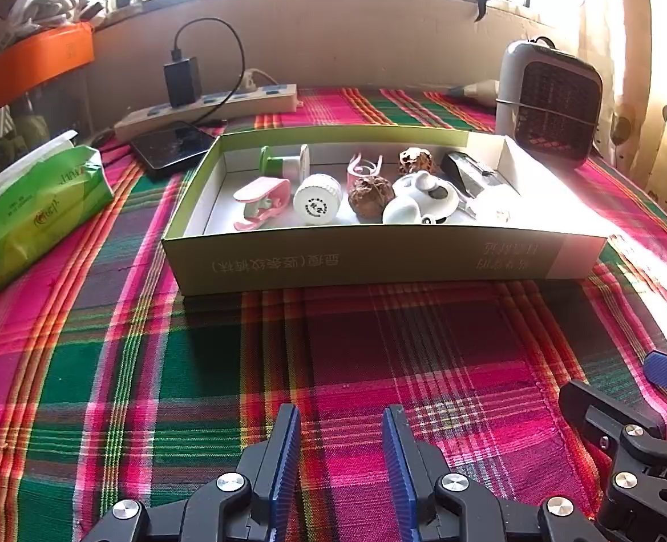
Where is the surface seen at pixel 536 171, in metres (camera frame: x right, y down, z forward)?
(0.153, -0.082, 0.231)

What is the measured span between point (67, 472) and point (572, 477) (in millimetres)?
211

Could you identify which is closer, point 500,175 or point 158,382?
point 158,382

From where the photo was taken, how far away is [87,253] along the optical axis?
21.0 centimetres

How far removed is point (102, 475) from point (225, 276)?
0.107 metres

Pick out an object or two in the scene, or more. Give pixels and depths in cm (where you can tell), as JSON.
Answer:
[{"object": "brown walnut", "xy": [370, 195], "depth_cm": 20.5}, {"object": "white round cap", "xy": [317, 201], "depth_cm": 20.3}, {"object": "pink clip", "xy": [259, 198], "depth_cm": 19.4}, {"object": "shallow green-and-white cardboard box", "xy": [381, 264], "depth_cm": 16.6}, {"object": "charger", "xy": [182, 82], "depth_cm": 39.4}, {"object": "green tissue pack", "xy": [39, 207]}]

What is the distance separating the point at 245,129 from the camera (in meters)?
0.364

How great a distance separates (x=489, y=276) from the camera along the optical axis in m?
0.177

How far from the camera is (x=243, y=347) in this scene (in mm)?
149

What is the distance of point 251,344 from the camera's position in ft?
0.491

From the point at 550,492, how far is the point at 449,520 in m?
0.072

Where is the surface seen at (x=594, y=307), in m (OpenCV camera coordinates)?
(0.156, 0.015, 0.168)

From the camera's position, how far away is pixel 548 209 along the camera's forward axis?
222 mm

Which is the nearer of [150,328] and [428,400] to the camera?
[428,400]

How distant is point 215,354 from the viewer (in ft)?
0.479

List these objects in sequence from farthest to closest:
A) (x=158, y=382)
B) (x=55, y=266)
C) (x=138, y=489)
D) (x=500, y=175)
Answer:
(x=500, y=175) > (x=55, y=266) > (x=158, y=382) > (x=138, y=489)

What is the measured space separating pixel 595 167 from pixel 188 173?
486 mm

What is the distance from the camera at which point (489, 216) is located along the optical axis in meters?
0.219
